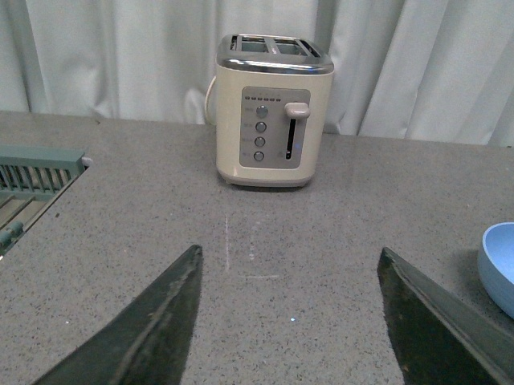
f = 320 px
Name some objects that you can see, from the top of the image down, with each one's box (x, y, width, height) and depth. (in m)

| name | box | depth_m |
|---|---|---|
| white curtain | [0, 0, 514, 146] | 0.621 |
| cream toaster | [216, 34, 117, 153] | 0.397 |
| green dish rack | [0, 145, 85, 110] | 0.574 |
| blue bowl | [478, 222, 36, 96] | 0.366 |

